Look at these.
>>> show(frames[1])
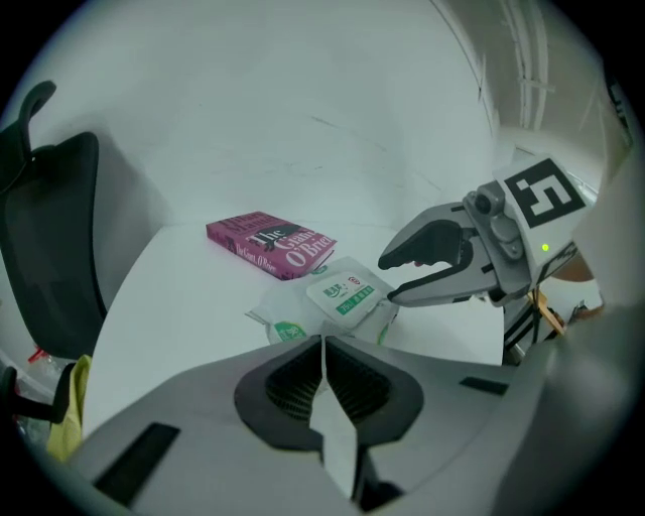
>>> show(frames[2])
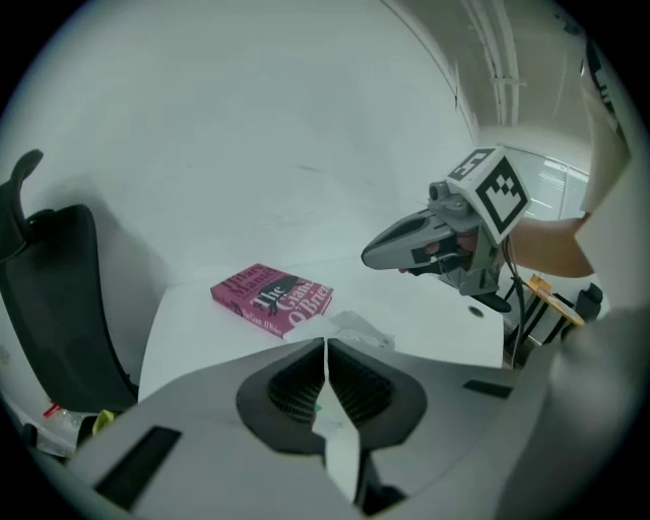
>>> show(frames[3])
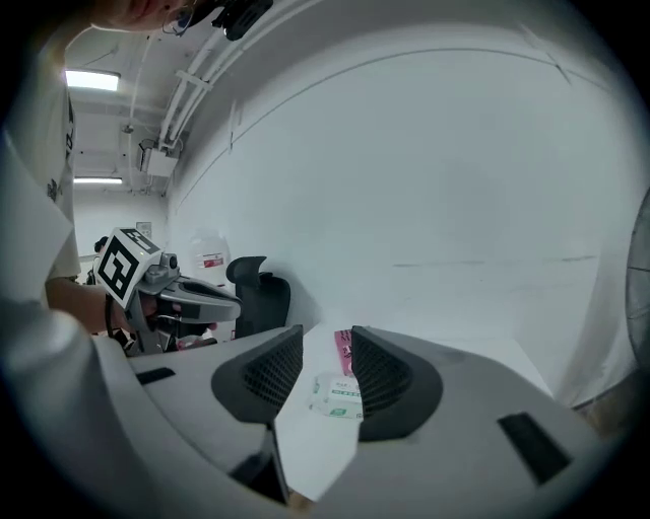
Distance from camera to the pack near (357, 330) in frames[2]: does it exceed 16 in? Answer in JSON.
{"estimate": false}
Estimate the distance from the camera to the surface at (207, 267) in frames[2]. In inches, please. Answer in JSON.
{"estimate_in": 13.7}
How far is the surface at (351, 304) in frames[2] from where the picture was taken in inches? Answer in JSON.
{"estimate_in": 14.4}
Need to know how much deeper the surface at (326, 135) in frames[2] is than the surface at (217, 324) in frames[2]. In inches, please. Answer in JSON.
{"estimate_in": 5.3}
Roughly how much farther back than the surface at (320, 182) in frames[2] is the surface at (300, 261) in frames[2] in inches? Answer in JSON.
{"estimate_in": 2.9}
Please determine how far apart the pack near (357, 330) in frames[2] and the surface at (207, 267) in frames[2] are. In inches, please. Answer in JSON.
{"estimate_in": 15.5}
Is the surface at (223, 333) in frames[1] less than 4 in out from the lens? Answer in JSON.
{"estimate": false}
